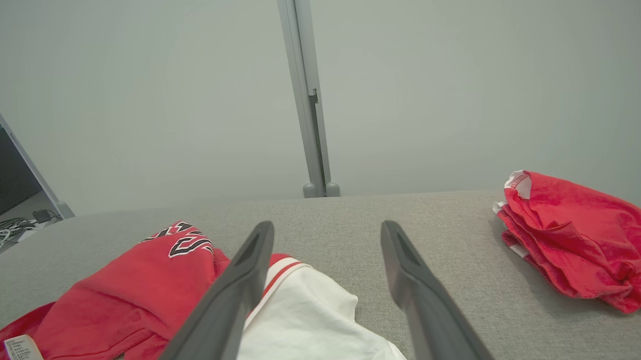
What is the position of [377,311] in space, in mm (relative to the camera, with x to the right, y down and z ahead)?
(53, 124, 241)

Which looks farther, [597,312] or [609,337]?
[597,312]

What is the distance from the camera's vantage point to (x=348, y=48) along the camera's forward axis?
64.0cm

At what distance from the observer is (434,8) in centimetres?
58.0

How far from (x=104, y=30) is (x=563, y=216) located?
100.9 centimetres

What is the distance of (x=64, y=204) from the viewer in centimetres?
99.9

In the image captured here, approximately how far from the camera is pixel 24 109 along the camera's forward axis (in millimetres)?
830

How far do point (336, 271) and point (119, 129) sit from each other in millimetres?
864

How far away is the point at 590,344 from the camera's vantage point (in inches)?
7.53

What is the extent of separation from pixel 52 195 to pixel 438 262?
4.407 feet

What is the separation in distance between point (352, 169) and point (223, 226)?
17.62 inches

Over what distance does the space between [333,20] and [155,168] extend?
2.288ft

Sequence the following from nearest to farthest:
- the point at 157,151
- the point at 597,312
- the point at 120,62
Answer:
the point at 597,312 → the point at 120,62 → the point at 157,151

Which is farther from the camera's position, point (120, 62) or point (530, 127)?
point (120, 62)

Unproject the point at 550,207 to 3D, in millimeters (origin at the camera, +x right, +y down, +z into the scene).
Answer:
(262, 31, 295)

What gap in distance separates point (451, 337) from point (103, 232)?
0.587 m

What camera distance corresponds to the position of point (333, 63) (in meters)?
0.658

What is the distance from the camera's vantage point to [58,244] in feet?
1.470

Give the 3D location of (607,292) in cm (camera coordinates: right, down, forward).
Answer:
(23.3, 9.1, 19.7)

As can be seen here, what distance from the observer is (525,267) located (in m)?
0.270

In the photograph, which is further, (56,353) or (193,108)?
(193,108)

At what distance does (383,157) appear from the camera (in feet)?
2.449

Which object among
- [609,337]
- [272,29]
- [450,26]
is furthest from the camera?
[272,29]
